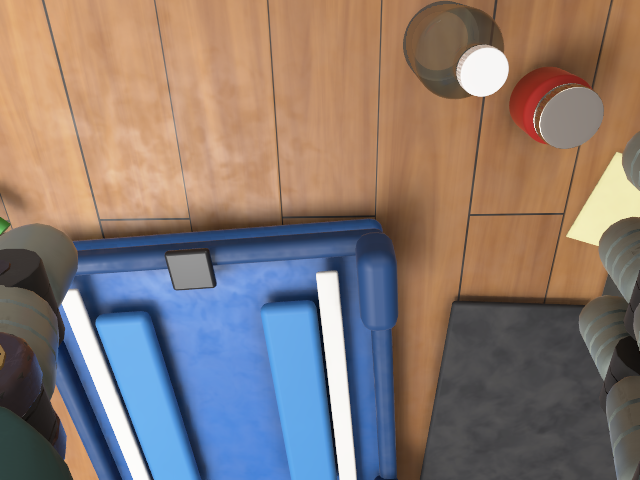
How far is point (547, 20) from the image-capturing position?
585 mm

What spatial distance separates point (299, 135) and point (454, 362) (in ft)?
1.427

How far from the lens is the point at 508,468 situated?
0.922 meters

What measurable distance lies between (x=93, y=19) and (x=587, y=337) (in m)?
0.616

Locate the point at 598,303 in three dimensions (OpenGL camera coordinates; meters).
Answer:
(0.116, -0.026, -0.211)

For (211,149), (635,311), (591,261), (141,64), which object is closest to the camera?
(635,311)

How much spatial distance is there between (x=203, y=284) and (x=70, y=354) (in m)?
0.285

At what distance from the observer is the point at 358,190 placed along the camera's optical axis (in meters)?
0.690

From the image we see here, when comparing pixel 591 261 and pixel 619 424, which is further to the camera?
pixel 591 261

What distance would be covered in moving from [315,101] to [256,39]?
100 mm

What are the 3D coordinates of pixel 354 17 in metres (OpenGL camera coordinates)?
(0.040, 0.258, -0.588)

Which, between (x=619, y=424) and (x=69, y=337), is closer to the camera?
(x=619, y=424)

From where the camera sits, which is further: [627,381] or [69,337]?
[69,337]

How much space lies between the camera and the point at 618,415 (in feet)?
0.544

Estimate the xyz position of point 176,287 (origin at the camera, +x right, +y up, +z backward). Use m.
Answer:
(-0.194, -0.064, -0.685)

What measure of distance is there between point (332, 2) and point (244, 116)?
6.76 inches

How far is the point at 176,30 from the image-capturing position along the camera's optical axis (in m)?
0.599

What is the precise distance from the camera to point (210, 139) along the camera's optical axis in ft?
2.167

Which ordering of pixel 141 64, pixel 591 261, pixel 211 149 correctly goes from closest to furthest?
pixel 141 64, pixel 211 149, pixel 591 261

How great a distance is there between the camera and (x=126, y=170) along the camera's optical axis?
68.3cm

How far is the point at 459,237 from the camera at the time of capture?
72.1cm

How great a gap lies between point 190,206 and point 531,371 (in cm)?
58.8

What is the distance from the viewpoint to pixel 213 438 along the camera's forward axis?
876 millimetres
